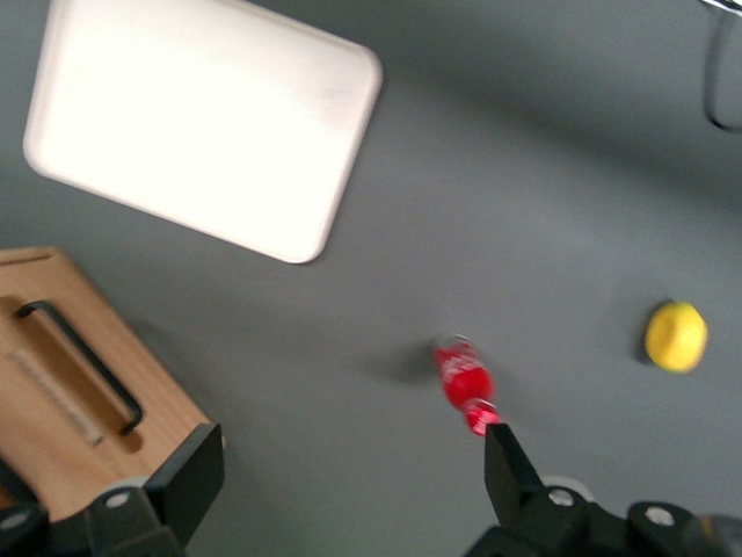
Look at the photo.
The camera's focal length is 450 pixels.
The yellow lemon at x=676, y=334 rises 0.05 m from the tabletop.
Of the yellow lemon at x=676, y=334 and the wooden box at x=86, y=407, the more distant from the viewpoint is the yellow lemon.
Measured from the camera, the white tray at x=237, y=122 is 0.54 m away.
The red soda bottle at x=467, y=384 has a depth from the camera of 0.45 m.
